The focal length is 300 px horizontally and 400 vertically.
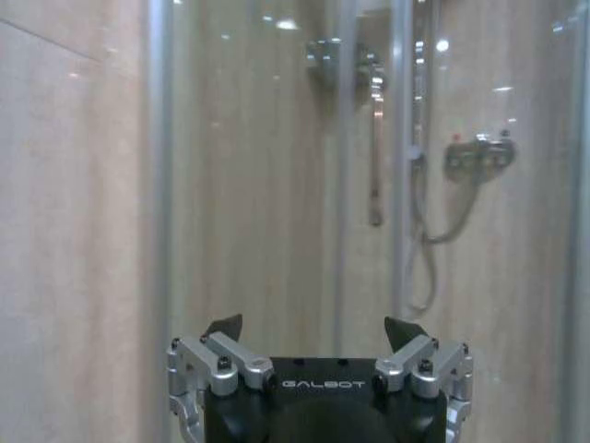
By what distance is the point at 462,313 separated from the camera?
3.506 ft

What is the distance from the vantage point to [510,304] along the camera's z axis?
1006mm

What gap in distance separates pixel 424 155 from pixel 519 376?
0.641 metres

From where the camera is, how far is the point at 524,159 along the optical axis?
99.7cm

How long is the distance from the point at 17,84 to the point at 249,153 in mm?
426

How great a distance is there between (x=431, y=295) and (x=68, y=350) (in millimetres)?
1068

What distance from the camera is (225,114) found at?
703 millimetres

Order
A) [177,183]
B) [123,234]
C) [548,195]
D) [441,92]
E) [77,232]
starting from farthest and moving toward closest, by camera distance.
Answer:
[441,92]
[548,195]
[177,183]
[123,234]
[77,232]

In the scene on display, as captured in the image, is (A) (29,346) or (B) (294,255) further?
(B) (294,255)

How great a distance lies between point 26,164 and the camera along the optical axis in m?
0.430

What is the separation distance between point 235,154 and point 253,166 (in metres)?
0.069

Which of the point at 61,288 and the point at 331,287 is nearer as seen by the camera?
the point at 61,288

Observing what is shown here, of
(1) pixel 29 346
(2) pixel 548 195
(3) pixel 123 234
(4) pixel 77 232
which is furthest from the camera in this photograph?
(2) pixel 548 195

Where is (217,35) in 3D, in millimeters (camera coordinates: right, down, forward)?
(-192, -323, 681)

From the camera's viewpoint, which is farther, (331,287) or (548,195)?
(331,287)

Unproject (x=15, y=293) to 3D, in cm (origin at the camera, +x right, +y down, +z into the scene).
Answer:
(-40.5, 7.2, 42.1)

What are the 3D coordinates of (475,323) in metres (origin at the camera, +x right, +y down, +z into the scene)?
(0.608, 0.259, 1.050)

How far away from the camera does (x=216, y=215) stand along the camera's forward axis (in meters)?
0.698

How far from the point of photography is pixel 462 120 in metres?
1.080

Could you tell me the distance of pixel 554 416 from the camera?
37.44 inches

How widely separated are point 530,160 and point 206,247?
3.405 feet

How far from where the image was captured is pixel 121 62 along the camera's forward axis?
0.544 metres

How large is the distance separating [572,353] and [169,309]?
1145 millimetres
